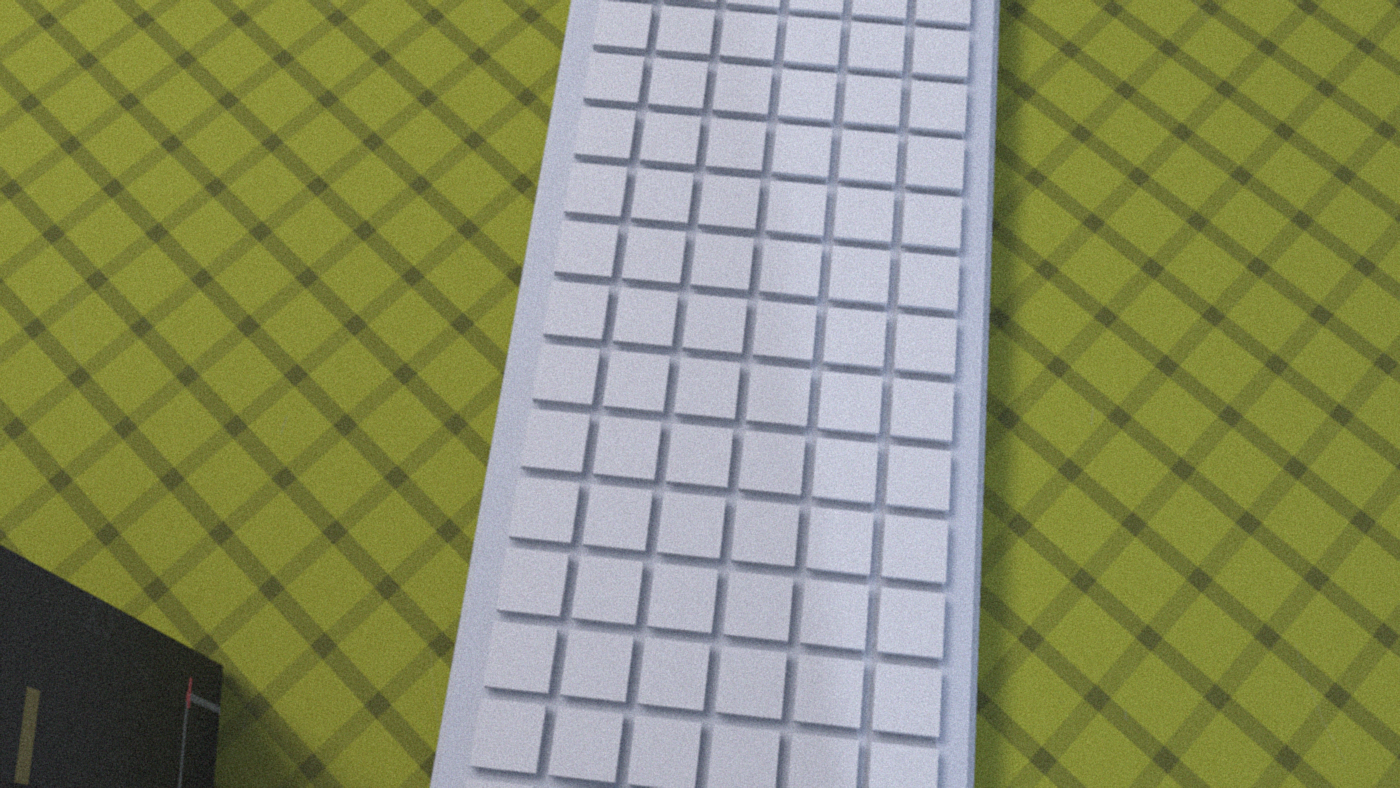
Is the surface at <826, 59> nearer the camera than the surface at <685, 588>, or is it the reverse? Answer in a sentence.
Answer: For the surface at <826, 59> versus the surface at <685, 588>, closer to the camera is the surface at <685, 588>.
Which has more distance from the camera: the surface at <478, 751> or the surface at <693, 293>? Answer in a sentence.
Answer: Depth comparison of the surface at <693, 293> and the surface at <478, 751>: the farther is the surface at <693, 293>.
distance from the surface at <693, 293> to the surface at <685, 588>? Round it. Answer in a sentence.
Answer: The surface at <685, 588> lies at a distance from the surface at <693, 293> of about 8 cm.
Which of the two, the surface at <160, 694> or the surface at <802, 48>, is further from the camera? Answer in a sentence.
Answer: Seen from the camera, of the surface at <160, 694> and the surface at <802, 48> the further one is the surface at <802, 48>.
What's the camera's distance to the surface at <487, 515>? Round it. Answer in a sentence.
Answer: Relative to the camera, the surface at <487, 515> sits at a depth of 34 cm.
